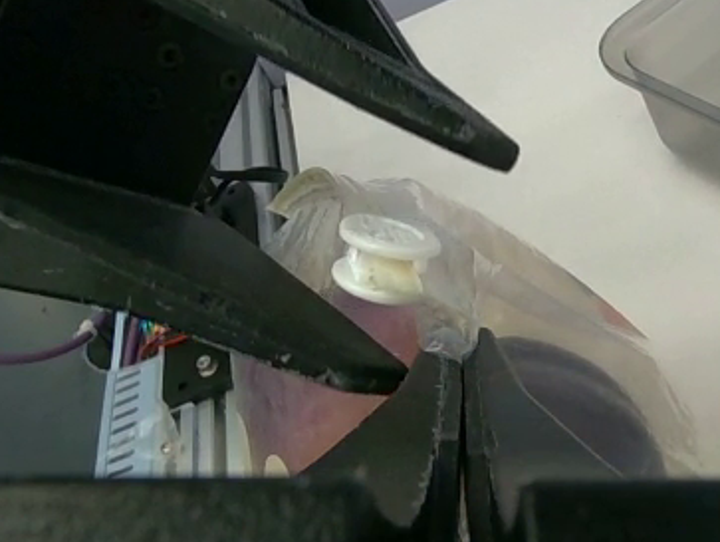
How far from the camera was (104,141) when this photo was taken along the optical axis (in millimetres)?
165

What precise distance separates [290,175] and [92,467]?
0.854 ft

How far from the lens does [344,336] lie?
4.97 inches

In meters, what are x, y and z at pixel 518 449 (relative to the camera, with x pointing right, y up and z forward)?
(0.018, -0.020, 0.085)

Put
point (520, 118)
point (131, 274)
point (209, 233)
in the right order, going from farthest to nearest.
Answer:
1. point (520, 118)
2. point (209, 233)
3. point (131, 274)

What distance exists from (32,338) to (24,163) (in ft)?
1.674

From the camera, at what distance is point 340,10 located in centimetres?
14.6

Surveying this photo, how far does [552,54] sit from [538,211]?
0.176m

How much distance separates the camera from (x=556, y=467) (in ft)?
0.260

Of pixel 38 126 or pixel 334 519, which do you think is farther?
pixel 38 126

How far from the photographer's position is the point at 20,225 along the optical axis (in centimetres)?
12.3

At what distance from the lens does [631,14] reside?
0.437m

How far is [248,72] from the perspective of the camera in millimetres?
175

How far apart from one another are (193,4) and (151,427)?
1.410ft

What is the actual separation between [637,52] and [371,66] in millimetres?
372

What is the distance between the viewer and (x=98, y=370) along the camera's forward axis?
571 millimetres

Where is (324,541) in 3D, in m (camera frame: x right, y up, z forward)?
(-0.002, -0.013, 0.039)

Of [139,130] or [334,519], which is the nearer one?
[334,519]

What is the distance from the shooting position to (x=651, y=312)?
408 mm

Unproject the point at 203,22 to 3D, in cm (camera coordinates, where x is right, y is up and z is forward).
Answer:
(-2.2, 3.6, 11.5)

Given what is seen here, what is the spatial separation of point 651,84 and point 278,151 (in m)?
0.349

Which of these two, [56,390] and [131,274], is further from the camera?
[56,390]

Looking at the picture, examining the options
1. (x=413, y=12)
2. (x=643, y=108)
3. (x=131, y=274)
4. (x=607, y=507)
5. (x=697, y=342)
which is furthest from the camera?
(x=413, y=12)
